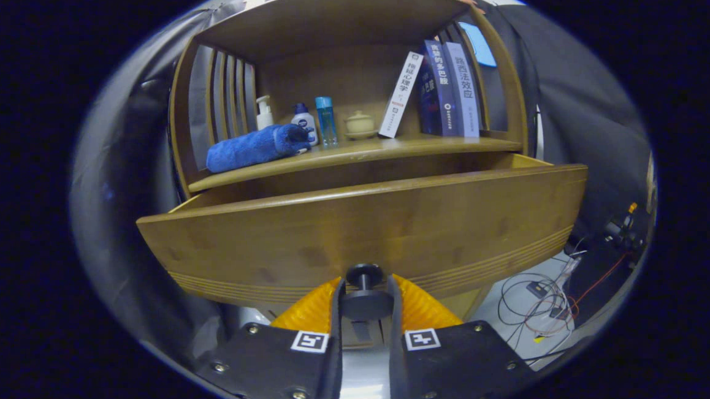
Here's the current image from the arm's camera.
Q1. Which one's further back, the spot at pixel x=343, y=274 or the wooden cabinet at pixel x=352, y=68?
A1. The wooden cabinet at pixel x=352, y=68.

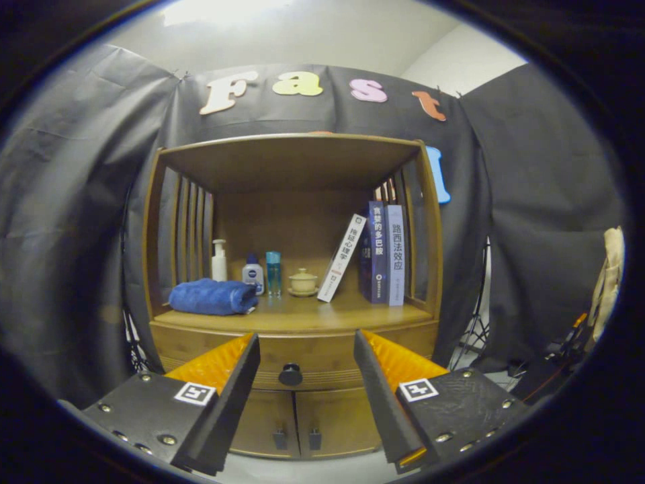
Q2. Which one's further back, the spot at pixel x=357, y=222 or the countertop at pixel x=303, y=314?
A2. The spot at pixel x=357, y=222.

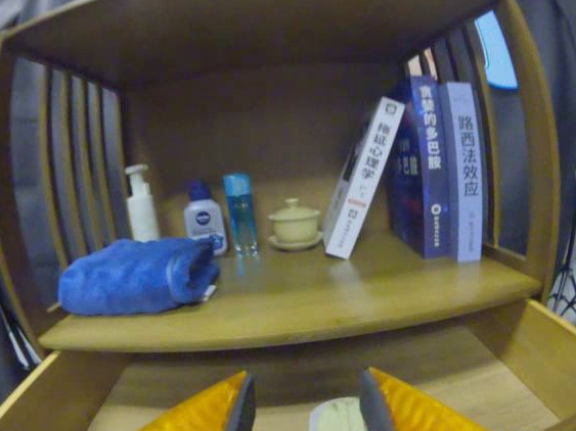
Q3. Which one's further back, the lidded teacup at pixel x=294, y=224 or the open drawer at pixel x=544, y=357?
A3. The lidded teacup.

